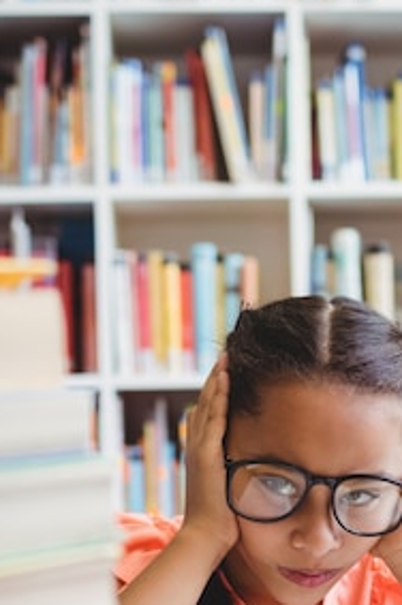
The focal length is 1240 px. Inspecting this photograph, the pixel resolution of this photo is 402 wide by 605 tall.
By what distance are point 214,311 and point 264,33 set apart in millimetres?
666

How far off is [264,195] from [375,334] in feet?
4.56

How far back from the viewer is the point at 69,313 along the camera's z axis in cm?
281

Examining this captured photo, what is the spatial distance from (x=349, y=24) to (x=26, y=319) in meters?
2.49

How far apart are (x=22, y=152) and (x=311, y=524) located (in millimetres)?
1772

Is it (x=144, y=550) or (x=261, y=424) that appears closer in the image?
(x=261, y=424)

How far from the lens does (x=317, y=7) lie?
9.16 ft

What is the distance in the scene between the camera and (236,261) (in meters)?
2.85

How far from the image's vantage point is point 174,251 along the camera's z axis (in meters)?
3.12

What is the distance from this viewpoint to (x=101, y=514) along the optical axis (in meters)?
0.54

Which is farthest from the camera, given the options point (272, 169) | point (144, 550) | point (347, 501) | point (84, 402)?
point (272, 169)

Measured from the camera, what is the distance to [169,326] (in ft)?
9.12

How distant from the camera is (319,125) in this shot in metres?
2.85

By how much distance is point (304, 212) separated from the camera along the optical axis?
2754 mm

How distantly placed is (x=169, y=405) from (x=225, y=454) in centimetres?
170

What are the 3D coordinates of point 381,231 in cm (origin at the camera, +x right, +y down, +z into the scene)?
(45, -18, 311)

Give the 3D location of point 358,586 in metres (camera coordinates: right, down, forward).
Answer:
(0.20, 0.36, 1.56)

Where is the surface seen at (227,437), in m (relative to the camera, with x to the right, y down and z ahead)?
(0.03, 0.14, 1.33)

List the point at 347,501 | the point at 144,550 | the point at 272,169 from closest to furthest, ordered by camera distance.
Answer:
the point at 347,501, the point at 144,550, the point at 272,169

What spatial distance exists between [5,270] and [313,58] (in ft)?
9.01

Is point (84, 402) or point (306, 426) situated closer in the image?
point (84, 402)

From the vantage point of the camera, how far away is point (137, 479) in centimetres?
279

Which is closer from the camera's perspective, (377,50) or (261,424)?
(261,424)
